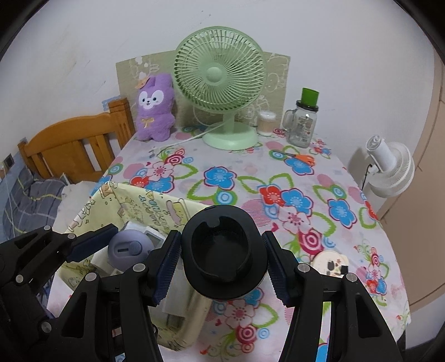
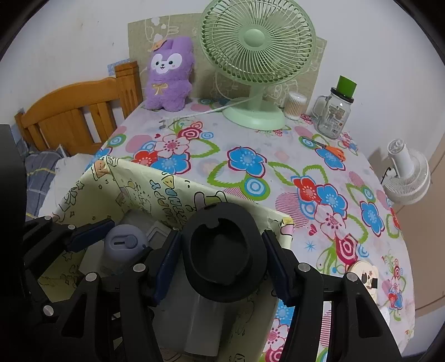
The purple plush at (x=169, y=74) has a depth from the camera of thirty-four centimetres.
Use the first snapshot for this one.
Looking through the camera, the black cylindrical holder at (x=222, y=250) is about ten centimetres away.
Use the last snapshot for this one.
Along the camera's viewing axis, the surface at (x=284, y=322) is fourteen centimetres out.
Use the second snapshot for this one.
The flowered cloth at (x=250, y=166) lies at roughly twenty-nine centimetres from the camera.
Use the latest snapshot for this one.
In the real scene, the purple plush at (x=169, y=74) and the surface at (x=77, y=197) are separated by thirty-seven centimetres, point to point.
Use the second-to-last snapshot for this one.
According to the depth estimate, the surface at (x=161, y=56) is forty centimetres from the camera.
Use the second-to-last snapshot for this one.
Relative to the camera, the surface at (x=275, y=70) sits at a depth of forty-five centimetres.
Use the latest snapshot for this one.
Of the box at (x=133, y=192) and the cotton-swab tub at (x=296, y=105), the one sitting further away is the cotton-swab tub.
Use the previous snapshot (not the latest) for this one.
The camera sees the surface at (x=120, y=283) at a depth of six centimetres.
